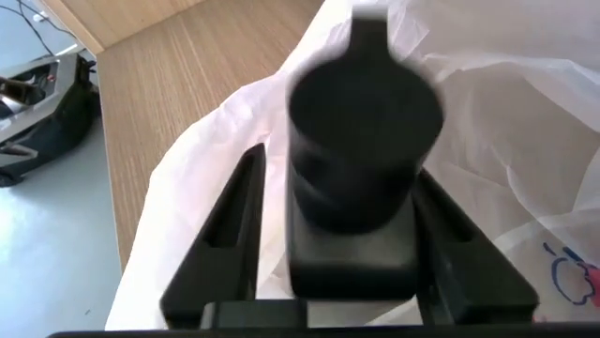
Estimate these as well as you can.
What's the z-distance of the spot at pixel column 458, row 103 from the camera? Tell me briefly. -> The camera is 25.0 centimeters from the spot at pixel column 458, row 103.
Determine whether the spot at pixel column 441, row 170 is positioned farther from the camera than the spot at pixel column 127, row 37. -> Nope.
i need the depth for the spot at pixel column 495, row 115
Tell me briefly. -> 24.0 centimeters from the camera.
